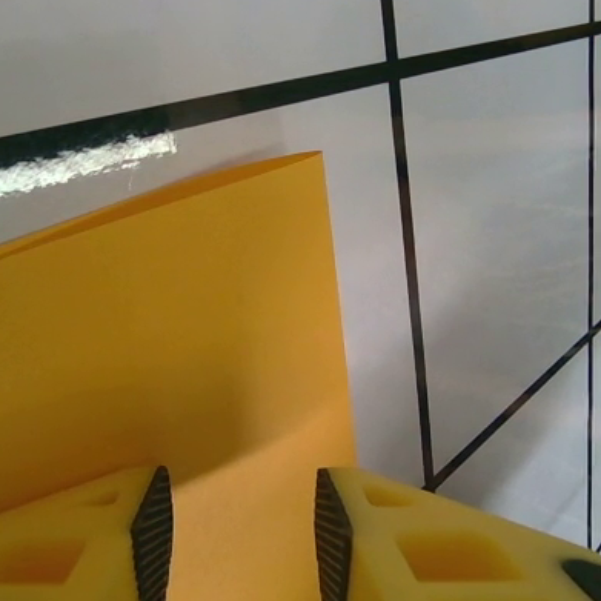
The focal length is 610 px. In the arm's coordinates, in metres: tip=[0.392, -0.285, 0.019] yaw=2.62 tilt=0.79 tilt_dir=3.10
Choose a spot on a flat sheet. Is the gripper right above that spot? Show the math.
Flat sheet: pixel (53, 392)
Going straight down, the gripper lands at: (212, 477)
Gap right in the picture ~ -0.027 m
Gap up in the picture ~ 0.020 m
Picture right, in the arm's axes = (cos(yaw), sin(yaw)) = (cos(2.62), sin(2.62)) = (-0.867, 0.498)
Picture up, in the arm's axes = (-sin(yaw), cos(yaw)) = (-0.498, -0.867)
Move = gap right * picture right + gap up * picture up = -0.027 * (-0.867, 0.498) + 0.020 * (-0.498, -0.867) = (0.013, -0.031) m
Target = tip + move = (0.392, -0.285) + (0.013, -0.031) = (0.405, -0.316) m
Distance to move = sqrt(0.013**2 + (-0.031)**2) = 0.034 m
Lined up (within 0.02 m)? 0.034 >= 0.02, so no
